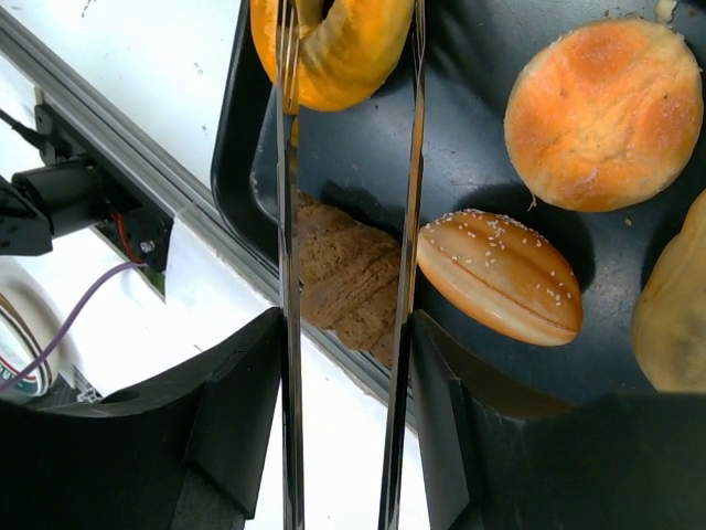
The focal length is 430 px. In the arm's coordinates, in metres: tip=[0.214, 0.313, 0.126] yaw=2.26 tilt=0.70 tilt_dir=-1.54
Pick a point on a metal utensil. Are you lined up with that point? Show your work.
Metal utensil: pixel (403, 330)
Where the gripper would land if it went straight down: (429, 251)
Error right in the image ~ 0.021 m, ignoring height (the point only appears left of the landing spot because of the viewpoint)
Error up in the image ~ 0.002 m
Image right, in the arm's axes = (cos(yaw), sin(yaw)) = (cos(2.26), sin(2.26)) = (-0.636, 0.772)
Image up, in the arm's axes = (-sin(yaw), cos(yaw)) = (-0.772, -0.636)
Move = error right * image right + error up * image up = 0.021 * (-0.636, 0.772) + 0.002 * (-0.772, -0.636) = (-0.015, 0.015) m
Target = tip + move = (0.214, 0.313) + (-0.015, 0.015) = (0.199, 0.328) m
Distance to move = sqrt((-0.015)**2 + 0.015**2) = 0.021 m
Lined up (within 0.02 m)? 0.021 >= 0.02, so no
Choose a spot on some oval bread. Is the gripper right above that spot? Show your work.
Oval bread: pixel (493, 267)
Where the gripper would land if it went straight down: (429, 251)
Error right in the image ~ 0.029 m
Error up in the image ~ 0.001 m
Image right, in the arm's axes = (cos(yaw), sin(yaw)) = (cos(2.26), sin(2.26)) = (-0.636, 0.772)
Image up, in the arm's axes = (-sin(yaw), cos(yaw)) = (-0.772, -0.636)
Move = error right * image right + error up * image up = 0.029 * (-0.636, 0.772) + 0.001 * (-0.772, -0.636) = (-0.019, 0.022) m
Target = tip + move = (0.214, 0.313) + (-0.019, 0.022) = (0.195, 0.335) m
Distance to move = sqrt((-0.019)**2 + 0.022**2) = 0.029 m
Lined up (within 0.02 m)? 0.029 >= 0.02, so no
